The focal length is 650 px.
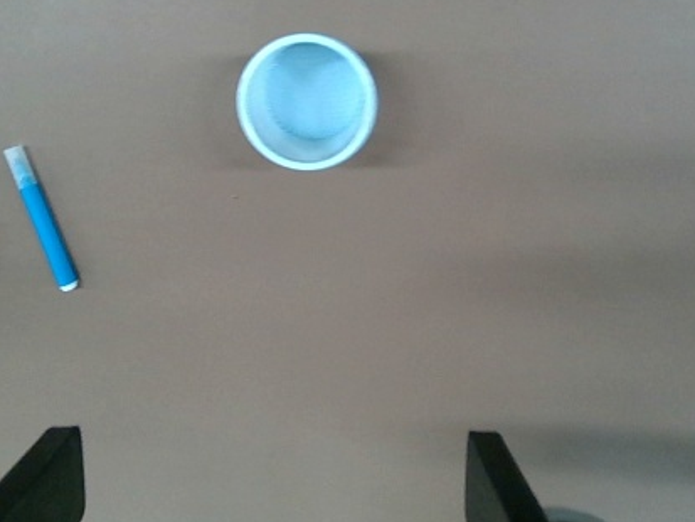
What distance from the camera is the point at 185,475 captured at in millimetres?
639

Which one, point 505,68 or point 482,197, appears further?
point 482,197

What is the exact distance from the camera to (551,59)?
0.499m

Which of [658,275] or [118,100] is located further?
[658,275]

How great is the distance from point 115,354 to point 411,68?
1.202 ft

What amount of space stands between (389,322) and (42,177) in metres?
0.324

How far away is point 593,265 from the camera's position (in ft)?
1.820

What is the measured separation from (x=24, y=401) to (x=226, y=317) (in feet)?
0.719

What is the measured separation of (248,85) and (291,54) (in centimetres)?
8.8

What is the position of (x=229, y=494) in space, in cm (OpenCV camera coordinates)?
(-11.5, 22.5, 64.4)

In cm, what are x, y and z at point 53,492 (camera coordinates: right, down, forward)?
(-6.1, 4.7, 13.5)

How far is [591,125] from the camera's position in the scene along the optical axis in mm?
515

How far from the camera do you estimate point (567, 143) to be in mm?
521

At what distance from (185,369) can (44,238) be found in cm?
17.1

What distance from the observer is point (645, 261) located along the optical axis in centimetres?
55.2

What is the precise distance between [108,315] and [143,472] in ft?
0.541

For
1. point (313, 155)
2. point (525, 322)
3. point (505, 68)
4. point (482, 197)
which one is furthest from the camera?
point (525, 322)

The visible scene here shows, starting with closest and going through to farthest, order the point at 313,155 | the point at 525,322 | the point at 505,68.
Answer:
1. the point at 313,155
2. the point at 505,68
3. the point at 525,322

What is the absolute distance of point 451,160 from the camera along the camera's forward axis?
0.528m

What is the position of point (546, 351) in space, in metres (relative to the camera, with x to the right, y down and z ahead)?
(0.173, 0.078, 0.583)

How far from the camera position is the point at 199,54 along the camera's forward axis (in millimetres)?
505

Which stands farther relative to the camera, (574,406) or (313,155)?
(574,406)

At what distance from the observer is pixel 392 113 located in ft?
1.693
